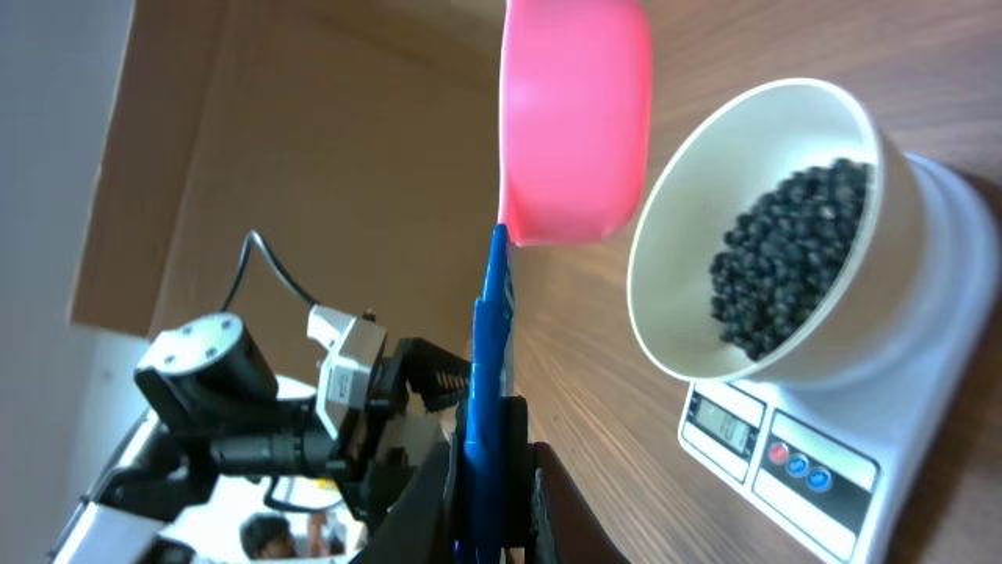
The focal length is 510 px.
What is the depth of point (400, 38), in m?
0.930
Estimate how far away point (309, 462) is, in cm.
33.9
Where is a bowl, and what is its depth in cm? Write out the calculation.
Location: (794, 124)
Edge pixels: (637, 230), (924, 230)
Apparent size = 924 - 637 = 287 px
Real size ≈ 16.0 cm
Depth = focal length × real size / apparent size = 510 × 16.0 / 287 = 28.4 cm
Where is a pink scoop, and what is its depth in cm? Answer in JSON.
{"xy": [575, 52], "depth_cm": 11.6}
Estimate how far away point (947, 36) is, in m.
0.293
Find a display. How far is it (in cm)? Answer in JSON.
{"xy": [714, 420], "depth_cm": 35.2}
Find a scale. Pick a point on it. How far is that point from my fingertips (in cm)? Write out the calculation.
Where the fingertips would meet: pixel (494, 467), depth ≈ 9.5 cm
Scale: pixel (816, 447), depth ≈ 27.4 cm
Forward = object depth - fingertip depth = 27.4 - 9.5 = 17.9 cm
Right of the fingertips ≈ 17.5 cm
Down from the fingertips ≈ 5.6 cm
Straight-line distance = √(forward² + right² + down²) = √(17.9² + 17.5² + 5.6²) = 25.7 cm
